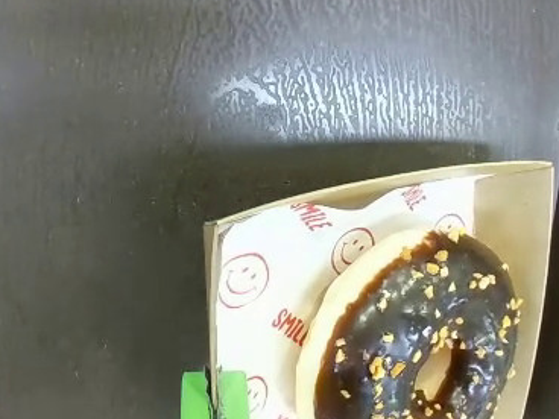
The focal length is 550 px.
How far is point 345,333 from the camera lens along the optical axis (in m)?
0.159

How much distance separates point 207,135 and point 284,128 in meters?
0.028

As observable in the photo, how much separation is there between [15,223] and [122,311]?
0.177 ft

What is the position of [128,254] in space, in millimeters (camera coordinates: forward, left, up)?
(201, 57, -17)

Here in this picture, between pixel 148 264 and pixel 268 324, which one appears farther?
pixel 148 264

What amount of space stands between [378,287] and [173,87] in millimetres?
97

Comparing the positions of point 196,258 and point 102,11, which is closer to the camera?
point 102,11

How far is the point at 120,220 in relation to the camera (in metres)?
0.197

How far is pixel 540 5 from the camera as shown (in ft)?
0.640

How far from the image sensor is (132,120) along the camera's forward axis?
18.9cm

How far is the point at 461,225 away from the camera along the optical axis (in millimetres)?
197

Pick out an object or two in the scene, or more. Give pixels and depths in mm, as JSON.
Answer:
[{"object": "chocolate donut", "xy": [420, 349], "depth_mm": 167}]

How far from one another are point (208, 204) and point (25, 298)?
8.4 centimetres

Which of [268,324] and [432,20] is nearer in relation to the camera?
[268,324]

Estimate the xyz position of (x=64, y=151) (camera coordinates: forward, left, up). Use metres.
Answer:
(0.188, 0.077, 0.022)

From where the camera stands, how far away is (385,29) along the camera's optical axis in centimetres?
19.1

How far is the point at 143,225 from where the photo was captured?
199 millimetres

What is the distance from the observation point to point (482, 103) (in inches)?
7.96
